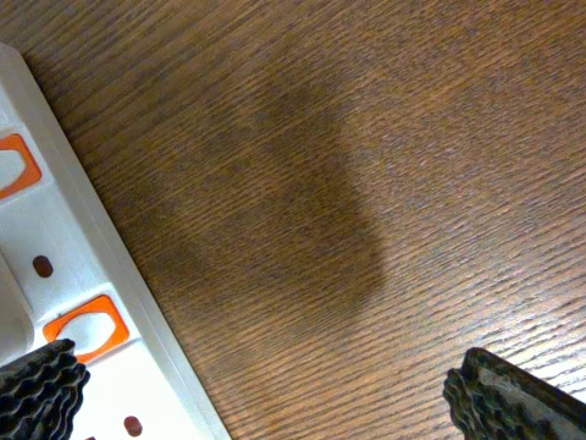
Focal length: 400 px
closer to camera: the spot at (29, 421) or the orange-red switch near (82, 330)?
The spot at (29, 421).
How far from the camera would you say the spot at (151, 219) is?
13.4 cm.
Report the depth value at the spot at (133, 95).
12.9 cm.
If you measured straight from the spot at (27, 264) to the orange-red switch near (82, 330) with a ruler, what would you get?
2.5 cm.
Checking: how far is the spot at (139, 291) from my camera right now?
12.9 cm.
